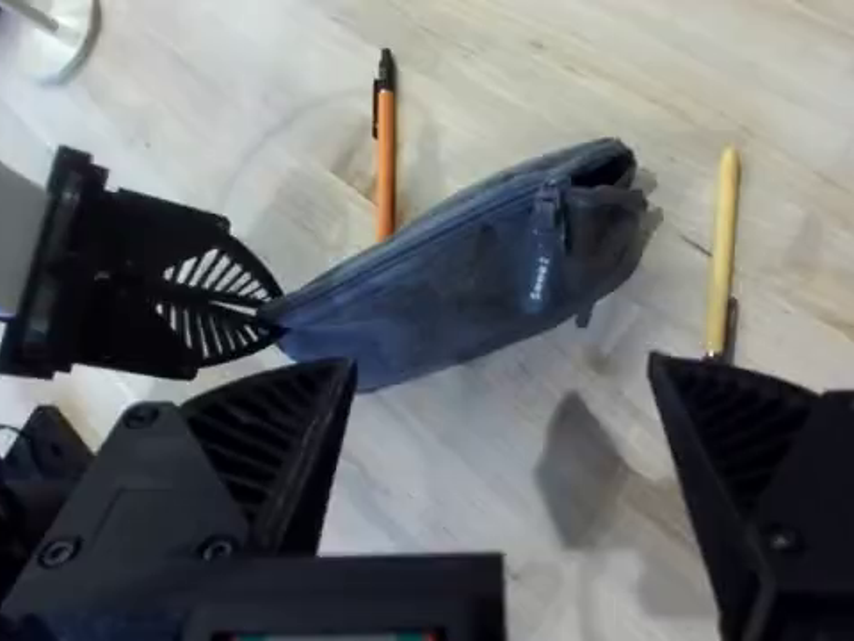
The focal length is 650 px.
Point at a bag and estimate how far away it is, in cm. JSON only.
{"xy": [504, 266], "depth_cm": 32.3}
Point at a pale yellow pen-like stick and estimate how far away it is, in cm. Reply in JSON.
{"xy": [721, 310], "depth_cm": 34.3}
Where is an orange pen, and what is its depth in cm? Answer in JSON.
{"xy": [385, 82], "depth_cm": 44.9}
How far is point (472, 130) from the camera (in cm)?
42.6
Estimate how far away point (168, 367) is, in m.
0.31
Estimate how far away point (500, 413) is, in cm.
38.8
